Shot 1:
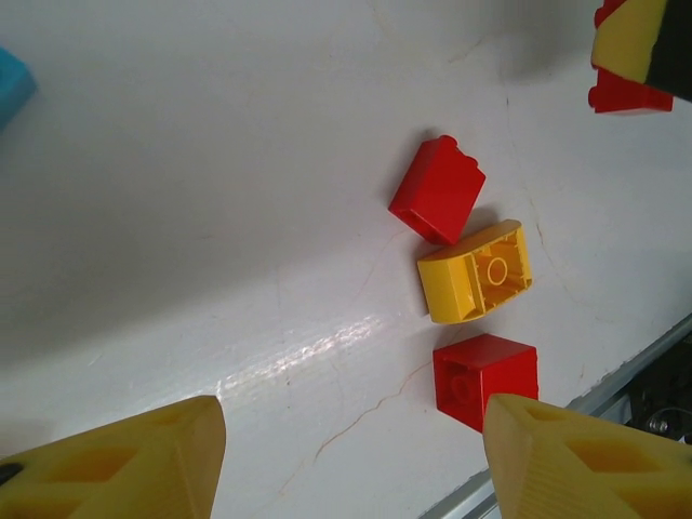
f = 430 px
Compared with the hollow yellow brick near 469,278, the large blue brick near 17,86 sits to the left in the photo.
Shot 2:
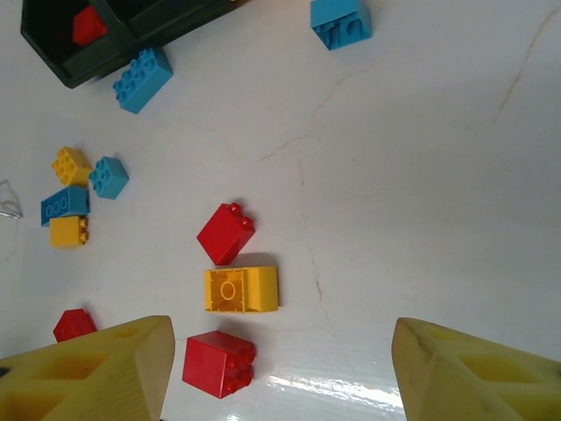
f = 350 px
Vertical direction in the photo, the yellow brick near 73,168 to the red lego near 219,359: down.
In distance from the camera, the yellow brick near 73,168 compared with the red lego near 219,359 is farther.
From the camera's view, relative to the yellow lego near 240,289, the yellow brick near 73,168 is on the left.
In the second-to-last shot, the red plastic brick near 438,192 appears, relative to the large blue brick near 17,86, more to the right.
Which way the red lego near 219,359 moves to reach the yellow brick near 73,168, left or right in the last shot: left.
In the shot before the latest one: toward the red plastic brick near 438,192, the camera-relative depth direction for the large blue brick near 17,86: farther
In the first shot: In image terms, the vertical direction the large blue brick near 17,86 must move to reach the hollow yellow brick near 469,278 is down.
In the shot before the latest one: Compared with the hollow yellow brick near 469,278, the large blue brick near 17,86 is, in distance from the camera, closer.
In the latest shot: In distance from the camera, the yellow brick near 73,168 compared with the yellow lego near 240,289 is farther.
